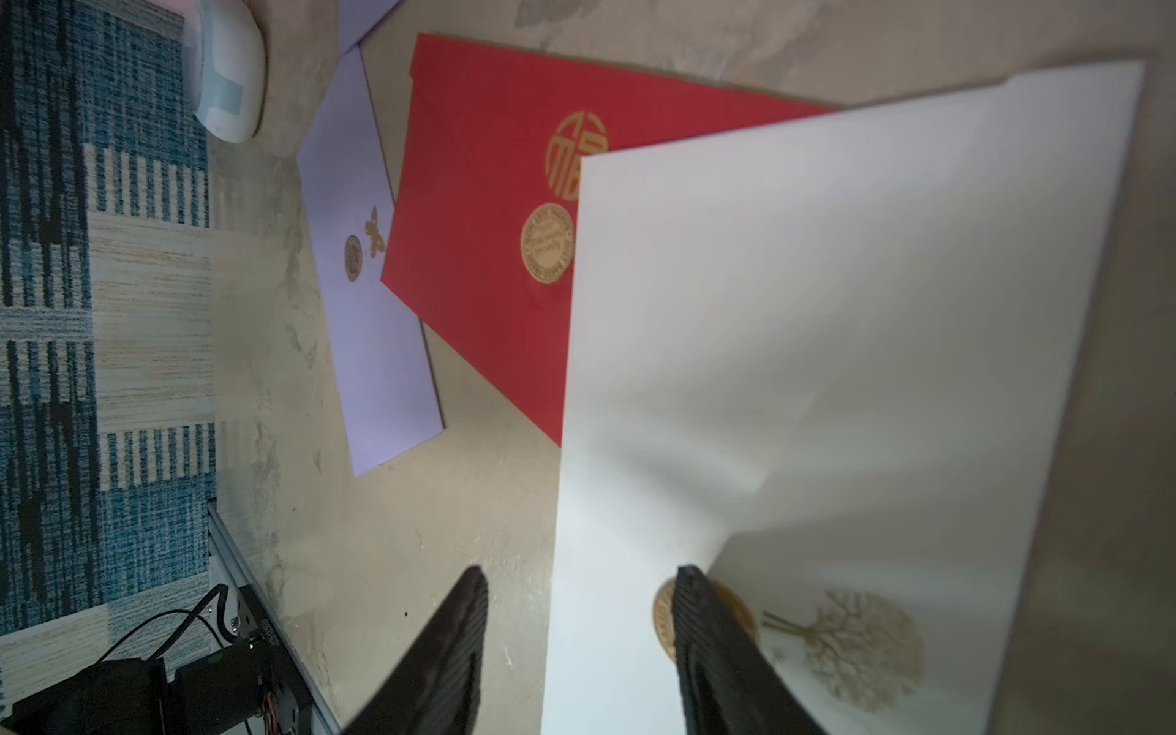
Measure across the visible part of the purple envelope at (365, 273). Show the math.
Actual size ≈ 22.1 cm
Edge pixels: (331, 82), (398, 454)
Apparent size = √((398 − 331)² + (454 − 82)²) = 378 px
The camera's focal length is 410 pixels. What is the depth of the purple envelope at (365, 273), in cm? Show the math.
Depth = focal length × actual size ÷ apparent size = 410 × 22.1 ÷ 378 = 24.0 cm
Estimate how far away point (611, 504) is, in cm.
13.2
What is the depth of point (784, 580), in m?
0.100
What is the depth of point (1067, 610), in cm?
7.1
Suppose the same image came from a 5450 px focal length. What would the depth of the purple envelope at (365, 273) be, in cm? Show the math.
Depth = focal length × actual size ÷ apparent size = 5450 × 22.1 ÷ 378 = 318.6 cm
